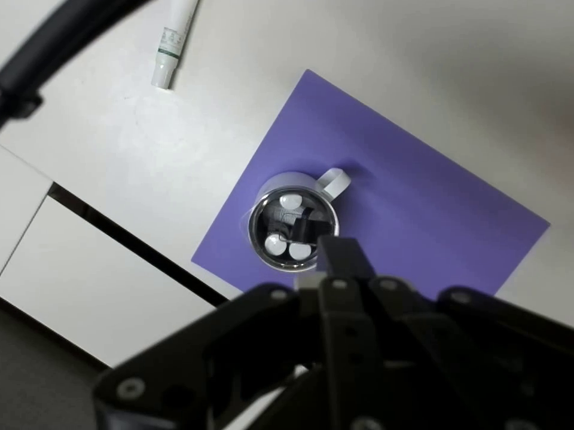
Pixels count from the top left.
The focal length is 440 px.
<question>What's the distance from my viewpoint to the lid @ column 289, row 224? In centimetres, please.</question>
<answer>Maybe 42 centimeters.</answer>
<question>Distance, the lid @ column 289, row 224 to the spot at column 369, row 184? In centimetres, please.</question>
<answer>It's about 12 centimeters.</answer>
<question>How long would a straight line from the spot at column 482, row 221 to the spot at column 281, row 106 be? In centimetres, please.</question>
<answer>Somewhere around 26 centimeters.</answer>
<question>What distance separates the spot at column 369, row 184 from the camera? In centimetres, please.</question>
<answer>About 50 centimeters.</answer>
